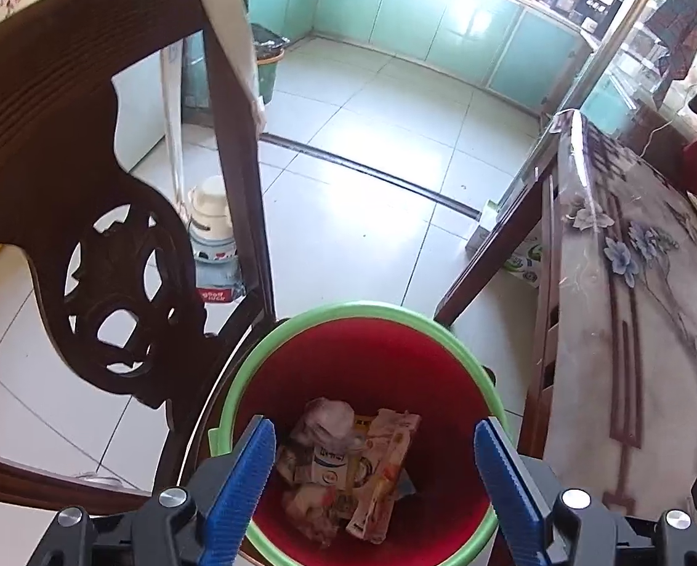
Can you measure the spot at (388, 234) to the spot at (635, 135) (meters)? Number only.
0.9
Which is the closer of the two, the spot at (635, 135) or the spot at (137, 373)?
spot at (137, 373)
How far away does the spot at (404, 525) sit from the point where this was shot (meters)? Number only.
0.4
The spot at (149, 95) is how far from the camera (meters)? Number only.
1.2
What's the camera's distance to the spot at (366, 48) (meters)? Number only.
2.3
distance from the spot at (521, 151) to the spot at (149, 95) (meters)? Number only.
1.8
Am I right that the spot at (521, 151) is closer to the camera than the spot at (388, 234), or not?
no
How far would I have to move to get from the spot at (404, 525) to the spot at (366, 48) in a straight line (meters)? Number only.
2.7
